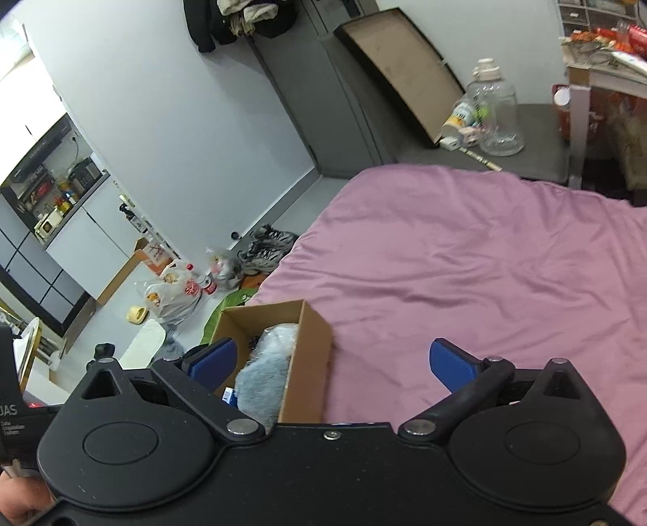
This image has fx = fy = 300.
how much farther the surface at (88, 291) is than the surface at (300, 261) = 1322 millimeters.
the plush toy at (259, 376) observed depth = 346 millimeters.
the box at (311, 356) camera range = 364 millimeters.
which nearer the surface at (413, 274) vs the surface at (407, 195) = The surface at (413, 274).
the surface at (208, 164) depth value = 1317 millimeters.
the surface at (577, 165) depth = 518 millimeters.
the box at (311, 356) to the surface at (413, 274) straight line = 198 millimeters.
